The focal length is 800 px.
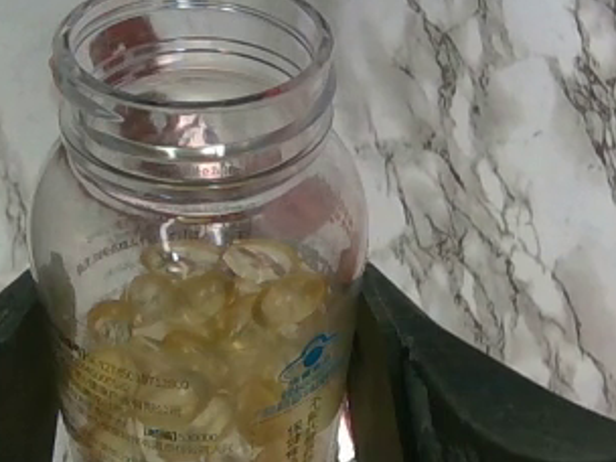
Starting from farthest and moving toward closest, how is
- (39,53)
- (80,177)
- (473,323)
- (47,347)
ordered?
(473,323)
(39,53)
(47,347)
(80,177)

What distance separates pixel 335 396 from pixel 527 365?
25.1 centimetres

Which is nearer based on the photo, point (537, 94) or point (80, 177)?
point (80, 177)

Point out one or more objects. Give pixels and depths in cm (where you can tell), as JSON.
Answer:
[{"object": "pills", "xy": [193, 398], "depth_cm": 10.8}, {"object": "clear bottle", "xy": [193, 73]}]

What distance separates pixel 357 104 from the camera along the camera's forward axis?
356 mm

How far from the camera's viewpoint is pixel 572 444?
2.76 inches

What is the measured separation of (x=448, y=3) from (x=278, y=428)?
29.5cm

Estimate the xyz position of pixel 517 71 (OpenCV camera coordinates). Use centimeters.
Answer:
(9.6, -7.4, 37.4)

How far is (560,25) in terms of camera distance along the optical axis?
38.0cm

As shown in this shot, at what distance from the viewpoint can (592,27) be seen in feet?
1.258

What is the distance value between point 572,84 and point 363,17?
0.103m

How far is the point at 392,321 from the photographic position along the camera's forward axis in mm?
114

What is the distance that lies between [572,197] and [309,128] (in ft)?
0.979

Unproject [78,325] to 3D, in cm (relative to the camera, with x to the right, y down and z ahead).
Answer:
(-3.1, 1.3, 10.6)

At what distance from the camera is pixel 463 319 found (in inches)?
14.03

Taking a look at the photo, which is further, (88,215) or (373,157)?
(373,157)

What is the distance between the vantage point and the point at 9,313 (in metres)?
0.115

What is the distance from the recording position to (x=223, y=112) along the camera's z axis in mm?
90
